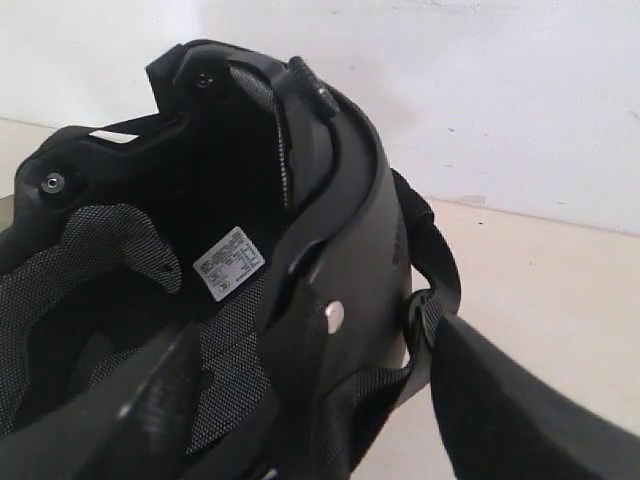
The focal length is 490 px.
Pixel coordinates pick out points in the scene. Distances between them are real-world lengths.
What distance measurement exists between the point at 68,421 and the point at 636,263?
0.33 m

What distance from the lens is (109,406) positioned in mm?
79

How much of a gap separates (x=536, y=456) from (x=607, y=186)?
0.918ft

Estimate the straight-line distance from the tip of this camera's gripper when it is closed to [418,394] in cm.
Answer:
17.8

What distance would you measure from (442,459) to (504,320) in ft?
0.29

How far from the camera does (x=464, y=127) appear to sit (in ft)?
1.04

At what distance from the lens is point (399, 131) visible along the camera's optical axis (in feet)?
1.14

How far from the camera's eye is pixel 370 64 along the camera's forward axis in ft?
1.04

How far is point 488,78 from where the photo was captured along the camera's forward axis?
0.933ft

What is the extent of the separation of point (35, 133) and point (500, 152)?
1.862 feet

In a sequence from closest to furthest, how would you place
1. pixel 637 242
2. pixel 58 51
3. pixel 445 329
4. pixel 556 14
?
pixel 445 329 < pixel 556 14 < pixel 637 242 < pixel 58 51

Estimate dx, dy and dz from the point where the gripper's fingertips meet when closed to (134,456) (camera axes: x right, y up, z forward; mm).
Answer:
(-29, -6, -41)

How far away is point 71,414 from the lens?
0.252 ft

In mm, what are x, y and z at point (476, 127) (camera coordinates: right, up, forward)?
(100, 58, 314)

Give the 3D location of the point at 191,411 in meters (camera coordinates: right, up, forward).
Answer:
(-0.028, -0.043, 0.110)

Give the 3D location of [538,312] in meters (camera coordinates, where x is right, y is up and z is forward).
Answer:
(0.131, -0.056, 0.295)

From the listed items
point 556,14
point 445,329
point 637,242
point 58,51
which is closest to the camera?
point 445,329

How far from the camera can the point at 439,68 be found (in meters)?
0.29

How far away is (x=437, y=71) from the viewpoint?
0.30 m

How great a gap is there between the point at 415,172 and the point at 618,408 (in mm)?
194

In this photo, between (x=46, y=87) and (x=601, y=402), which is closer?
(x=601, y=402)

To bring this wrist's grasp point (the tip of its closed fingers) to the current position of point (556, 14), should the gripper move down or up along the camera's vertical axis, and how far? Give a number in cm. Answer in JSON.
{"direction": "up", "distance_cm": 13.1}

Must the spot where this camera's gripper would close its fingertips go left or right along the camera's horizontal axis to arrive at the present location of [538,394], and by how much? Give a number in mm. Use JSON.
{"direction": "right", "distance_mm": 37}

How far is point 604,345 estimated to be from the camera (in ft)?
0.89

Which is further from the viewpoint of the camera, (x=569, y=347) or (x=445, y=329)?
(x=569, y=347)

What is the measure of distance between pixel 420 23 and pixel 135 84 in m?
0.29

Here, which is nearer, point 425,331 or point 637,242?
point 425,331
